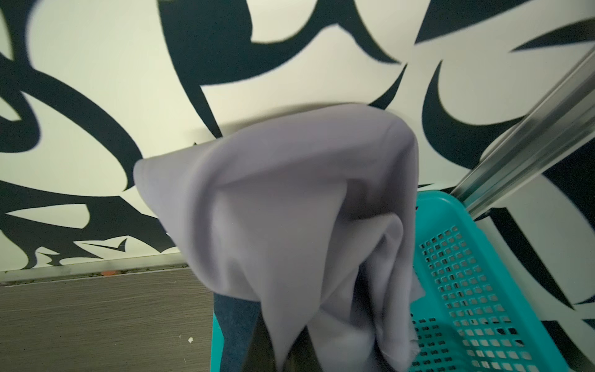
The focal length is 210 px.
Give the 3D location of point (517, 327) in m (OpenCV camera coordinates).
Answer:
(0.254, 0.142, 0.227)

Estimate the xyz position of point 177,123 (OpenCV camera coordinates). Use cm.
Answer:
(-10.0, -5.6, 19.6)

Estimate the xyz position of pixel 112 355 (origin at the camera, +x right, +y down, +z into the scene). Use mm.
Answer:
(-277, 254, 335)

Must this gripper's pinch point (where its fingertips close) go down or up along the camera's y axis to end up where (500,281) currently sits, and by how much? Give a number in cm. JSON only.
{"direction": "down", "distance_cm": 5.1}

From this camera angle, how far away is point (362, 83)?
17.4 cm

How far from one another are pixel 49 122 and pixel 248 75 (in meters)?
0.185

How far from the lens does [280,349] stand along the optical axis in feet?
0.211

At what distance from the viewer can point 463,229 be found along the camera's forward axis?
0.287m

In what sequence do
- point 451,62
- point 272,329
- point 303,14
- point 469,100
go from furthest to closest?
point 469,100, point 451,62, point 303,14, point 272,329

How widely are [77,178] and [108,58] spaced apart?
0.173 meters

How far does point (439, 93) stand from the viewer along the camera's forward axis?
0.610 feet

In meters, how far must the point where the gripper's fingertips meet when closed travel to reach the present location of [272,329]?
0.026

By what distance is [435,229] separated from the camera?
1.073 ft

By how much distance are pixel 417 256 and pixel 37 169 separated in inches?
21.02

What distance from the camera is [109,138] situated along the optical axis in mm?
204

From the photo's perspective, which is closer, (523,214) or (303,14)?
(303,14)

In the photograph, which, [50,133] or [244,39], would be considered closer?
[244,39]

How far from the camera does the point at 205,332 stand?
0.340 m

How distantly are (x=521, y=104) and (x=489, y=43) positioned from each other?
9.1 centimetres

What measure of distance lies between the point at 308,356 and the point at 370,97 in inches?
7.36

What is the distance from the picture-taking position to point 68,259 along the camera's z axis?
432 millimetres

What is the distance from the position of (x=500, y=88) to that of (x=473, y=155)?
93 mm

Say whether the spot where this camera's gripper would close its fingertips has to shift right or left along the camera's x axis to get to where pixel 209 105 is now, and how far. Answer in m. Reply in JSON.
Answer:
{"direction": "left", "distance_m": 0.065}

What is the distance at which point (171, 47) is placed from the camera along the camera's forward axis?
5.70 inches

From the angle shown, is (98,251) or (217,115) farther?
(98,251)

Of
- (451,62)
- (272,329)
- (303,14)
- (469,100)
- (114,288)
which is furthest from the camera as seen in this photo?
(114,288)

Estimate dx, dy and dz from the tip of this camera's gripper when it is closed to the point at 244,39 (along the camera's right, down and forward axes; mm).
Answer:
(-27, -146, 49)
